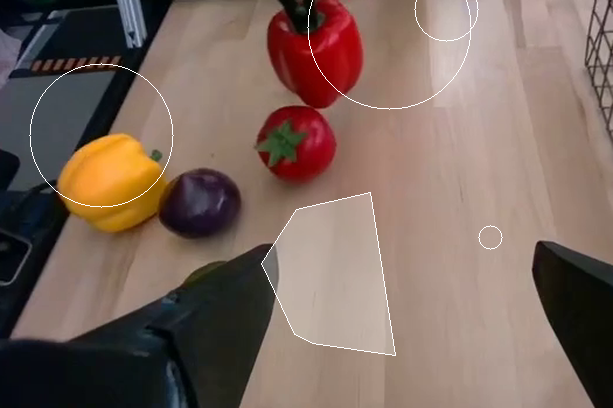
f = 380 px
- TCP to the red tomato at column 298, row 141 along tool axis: 23.0 centimetres
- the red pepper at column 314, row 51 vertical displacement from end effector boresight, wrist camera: Up by 6.2 centimetres
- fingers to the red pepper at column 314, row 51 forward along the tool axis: 22.2 centimetres
